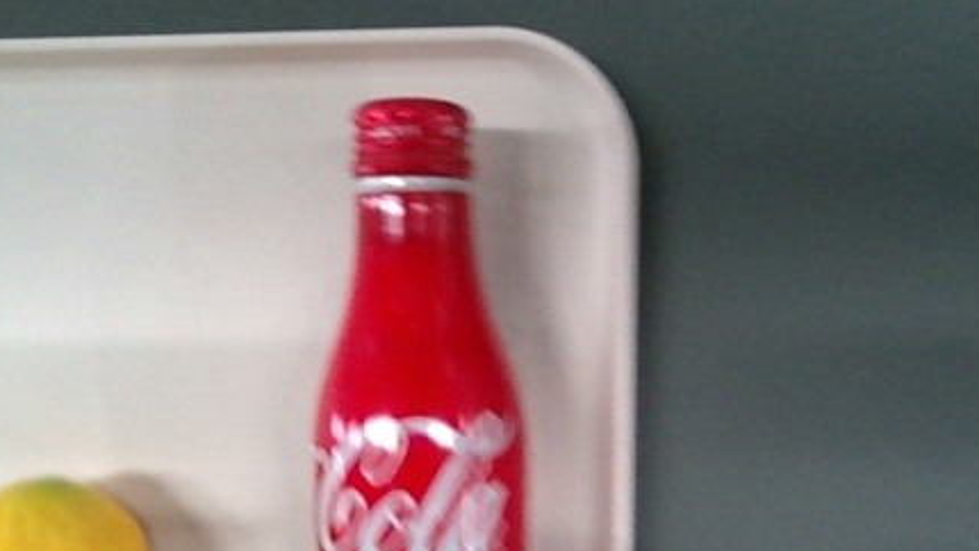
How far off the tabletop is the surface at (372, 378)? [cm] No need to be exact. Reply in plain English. The surface at (372, 378) is 4 cm above the tabletop.
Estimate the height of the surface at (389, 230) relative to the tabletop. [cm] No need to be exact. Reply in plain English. Measured up from the tabletop, the surface at (389, 230) is at 4 cm.
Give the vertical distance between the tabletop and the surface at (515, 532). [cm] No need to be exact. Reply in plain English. The surface at (515, 532) is 3 cm above the tabletop.
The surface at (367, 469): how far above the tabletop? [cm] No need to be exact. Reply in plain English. The surface at (367, 469) is 5 cm above the tabletop.
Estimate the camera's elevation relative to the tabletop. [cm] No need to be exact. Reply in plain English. The camera is 24 cm above the tabletop.
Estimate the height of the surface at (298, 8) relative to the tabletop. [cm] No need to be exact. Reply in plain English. Measured up from the tabletop, the surface at (298, 8) is at 0 cm.
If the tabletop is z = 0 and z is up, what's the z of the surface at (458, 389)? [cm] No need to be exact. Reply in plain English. Relative to the tabletop, the height of the surface at (458, 389) is 4 cm.
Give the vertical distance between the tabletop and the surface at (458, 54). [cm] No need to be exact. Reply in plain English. Relative to the tabletop, the height of the surface at (458, 54) is 0 cm.
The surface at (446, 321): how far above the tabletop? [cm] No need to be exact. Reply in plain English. Measured up from the tabletop, the surface at (446, 321) is at 4 cm.
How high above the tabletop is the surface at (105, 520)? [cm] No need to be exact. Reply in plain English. Relative to the tabletop, the height of the surface at (105, 520) is 2 cm.
